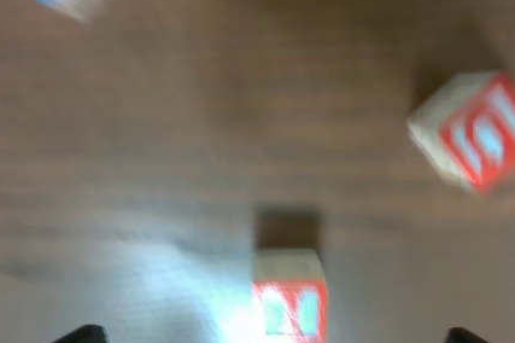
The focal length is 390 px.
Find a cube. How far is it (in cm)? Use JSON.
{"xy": [475, 128], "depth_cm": 14.0}
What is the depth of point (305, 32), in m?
0.157
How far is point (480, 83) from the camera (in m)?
0.142
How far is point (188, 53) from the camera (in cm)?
15.8
